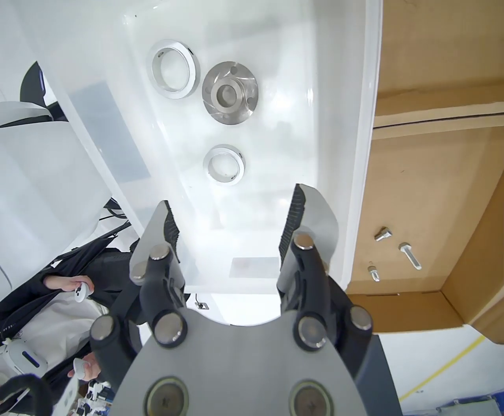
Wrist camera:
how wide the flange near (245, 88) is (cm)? 6cm
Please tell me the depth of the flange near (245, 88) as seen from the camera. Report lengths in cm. 17cm
